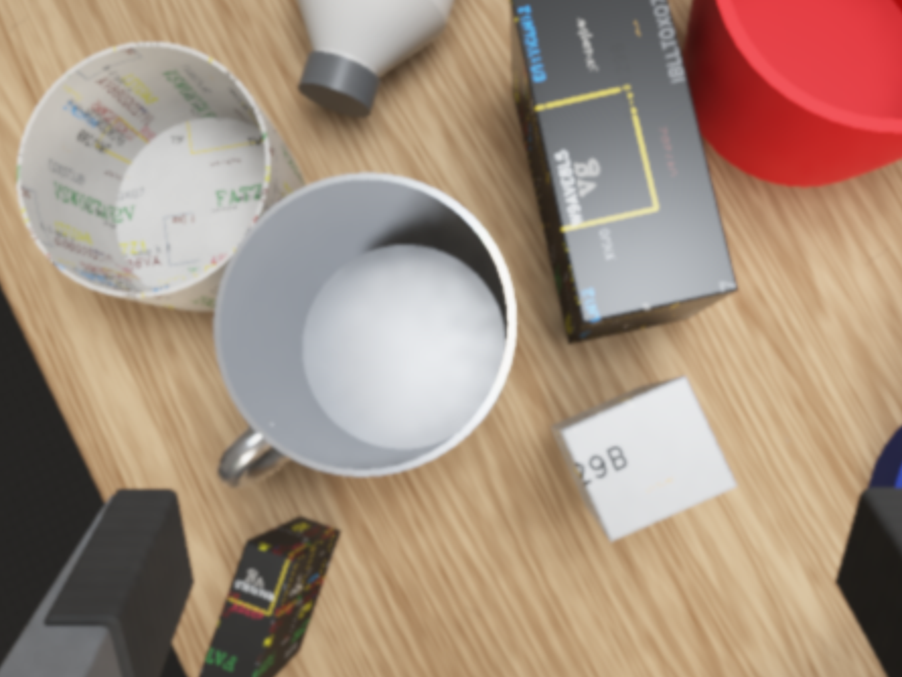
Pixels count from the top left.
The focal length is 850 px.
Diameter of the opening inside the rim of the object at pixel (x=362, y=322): 9.0 cm
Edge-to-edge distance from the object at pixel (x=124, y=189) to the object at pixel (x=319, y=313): 0.9 cm
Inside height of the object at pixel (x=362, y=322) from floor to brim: 9.0 cm
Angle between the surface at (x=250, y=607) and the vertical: 90°
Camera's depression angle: 83°
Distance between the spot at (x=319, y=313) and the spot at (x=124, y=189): 10.2 cm
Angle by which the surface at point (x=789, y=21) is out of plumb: 90°
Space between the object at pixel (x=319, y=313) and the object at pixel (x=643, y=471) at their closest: 2.2 cm
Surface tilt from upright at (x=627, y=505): 90°
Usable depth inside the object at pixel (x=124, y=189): 6.6 cm
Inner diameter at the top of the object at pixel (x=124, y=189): 8.9 cm
